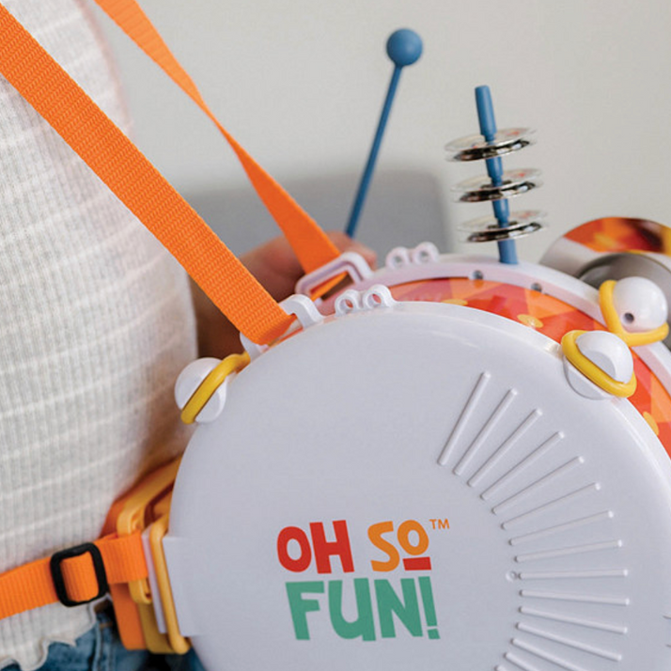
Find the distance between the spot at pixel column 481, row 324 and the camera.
~24.7 inches
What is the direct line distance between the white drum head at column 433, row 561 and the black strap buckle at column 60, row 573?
~6.2 inches
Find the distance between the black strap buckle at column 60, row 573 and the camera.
~26.7 inches
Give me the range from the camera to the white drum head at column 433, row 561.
~25.5 inches
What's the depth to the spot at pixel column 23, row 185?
~25.3 inches
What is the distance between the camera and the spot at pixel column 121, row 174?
~25.7 inches
